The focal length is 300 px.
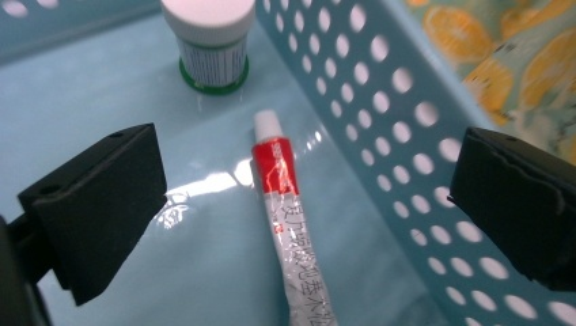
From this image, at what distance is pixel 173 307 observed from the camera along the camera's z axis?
13.5 centimetres

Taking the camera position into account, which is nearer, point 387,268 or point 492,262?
point 492,262

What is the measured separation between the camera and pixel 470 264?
11.6cm

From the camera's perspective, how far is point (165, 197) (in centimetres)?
8.5

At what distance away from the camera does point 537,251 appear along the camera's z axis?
0.064 metres

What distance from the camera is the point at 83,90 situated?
0.159m

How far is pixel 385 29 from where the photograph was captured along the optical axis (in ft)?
0.339

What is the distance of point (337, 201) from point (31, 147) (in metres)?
0.159

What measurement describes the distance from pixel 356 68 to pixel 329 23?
0.92 inches

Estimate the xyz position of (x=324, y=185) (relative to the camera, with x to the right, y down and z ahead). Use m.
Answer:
(0.020, 0.012, 0.162)

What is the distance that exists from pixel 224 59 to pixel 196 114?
38 millimetres

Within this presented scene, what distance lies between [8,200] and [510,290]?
0.712 feet

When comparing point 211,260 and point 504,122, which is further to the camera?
point 504,122

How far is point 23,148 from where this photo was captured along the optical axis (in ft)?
0.482

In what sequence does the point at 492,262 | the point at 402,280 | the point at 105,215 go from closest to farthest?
the point at 105,215, the point at 492,262, the point at 402,280

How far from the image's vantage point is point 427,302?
15.1cm

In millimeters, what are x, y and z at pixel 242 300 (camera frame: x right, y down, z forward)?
(-22, 65, 140)

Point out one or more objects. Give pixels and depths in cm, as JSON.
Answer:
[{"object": "tube", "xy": [288, 224], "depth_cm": 13.2}]
